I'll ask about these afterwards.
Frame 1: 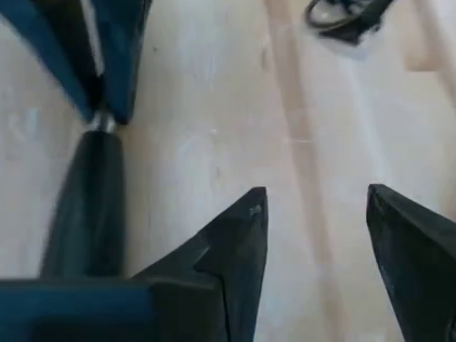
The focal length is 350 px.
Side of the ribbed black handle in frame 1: left.
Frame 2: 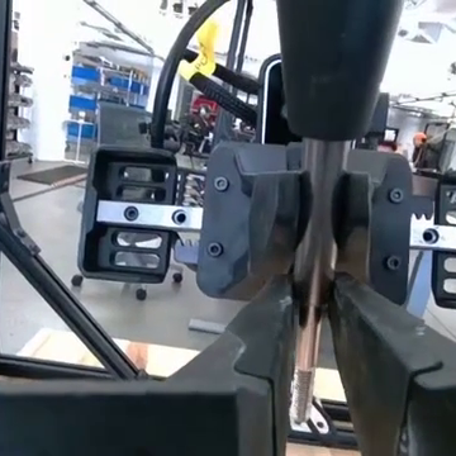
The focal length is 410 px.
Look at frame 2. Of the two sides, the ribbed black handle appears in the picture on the right.
